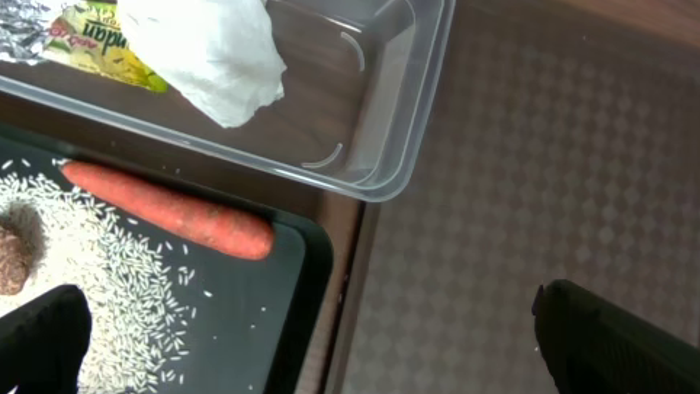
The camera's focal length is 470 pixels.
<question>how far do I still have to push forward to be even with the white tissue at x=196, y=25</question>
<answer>0.221 m along the approach axis.</answer>
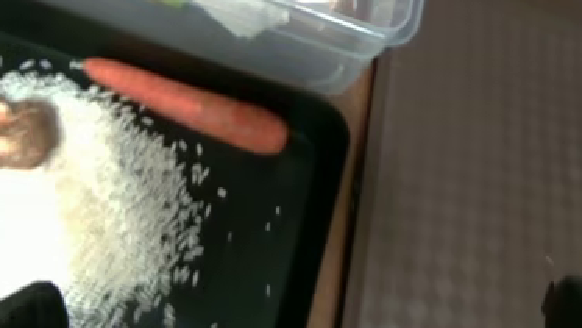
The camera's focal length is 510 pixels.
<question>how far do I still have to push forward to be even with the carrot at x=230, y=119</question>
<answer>0.214 m along the approach axis.</answer>
